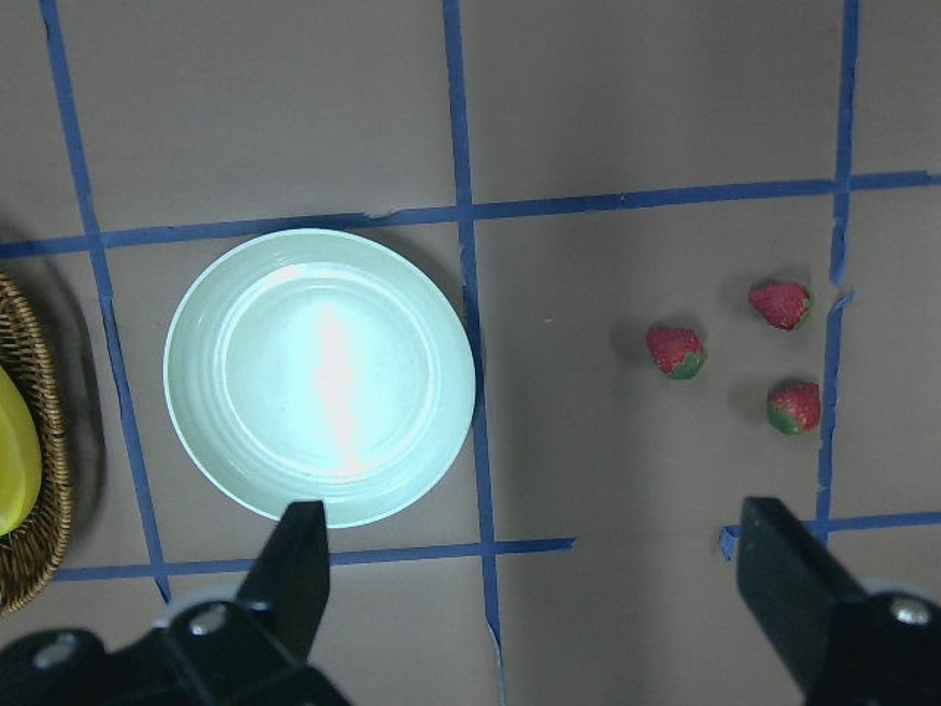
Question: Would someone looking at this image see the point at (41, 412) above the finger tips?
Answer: Yes.

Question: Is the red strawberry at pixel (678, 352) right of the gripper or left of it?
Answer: Easy: right.

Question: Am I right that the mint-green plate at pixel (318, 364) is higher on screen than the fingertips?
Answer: Yes.

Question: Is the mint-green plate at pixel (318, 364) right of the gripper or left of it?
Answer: Easy: left.

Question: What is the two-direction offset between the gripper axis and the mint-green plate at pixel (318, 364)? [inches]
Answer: It's 5.0 in left and 1.2 in down in the gripper's frame.

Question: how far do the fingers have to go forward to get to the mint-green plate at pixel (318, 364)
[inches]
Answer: Around 11.5 in forward.

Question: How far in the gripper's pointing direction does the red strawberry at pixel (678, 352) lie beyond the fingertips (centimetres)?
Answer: About 27.7 cm, forward only.

